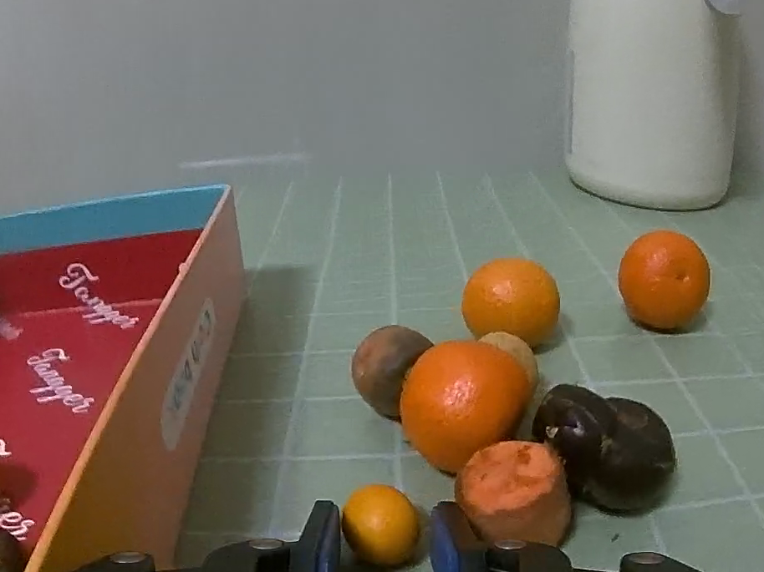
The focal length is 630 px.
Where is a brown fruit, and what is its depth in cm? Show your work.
Location: (384, 357)
Edges: (367, 404), (404, 327)
Size in the image = √((404 − 367)² + (404 − 327)²) = 85 px
Actual size ≈ 2.9 cm
Distance from the camera = focal length × actual size ÷ size in the image = 630 × 2.9 ÷ 85 = 21.5 cm
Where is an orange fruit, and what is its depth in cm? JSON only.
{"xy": [662, 270], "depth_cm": 24.2}
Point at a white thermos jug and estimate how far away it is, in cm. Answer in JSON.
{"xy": [653, 82], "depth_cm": 34.8}
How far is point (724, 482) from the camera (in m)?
0.179
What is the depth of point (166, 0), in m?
0.442
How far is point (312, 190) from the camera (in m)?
0.453
